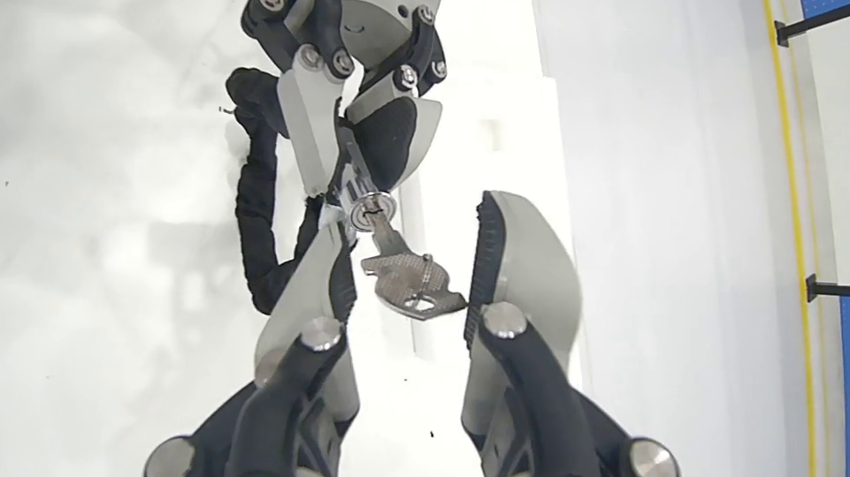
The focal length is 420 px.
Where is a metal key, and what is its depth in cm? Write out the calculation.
Pixel: (410, 280)
Edges: (381, 299), (422, 255)
Span in the image = √((422 - 381)² + (299 - 255)²) = 60 px
Actual span ≈ 1.6 cm
Depth = focal length · actual span / span in the image = 420 · 1.6 / 60 = 11.2 cm
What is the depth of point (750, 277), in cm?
208.3
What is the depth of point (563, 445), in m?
0.066
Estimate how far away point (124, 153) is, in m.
0.334
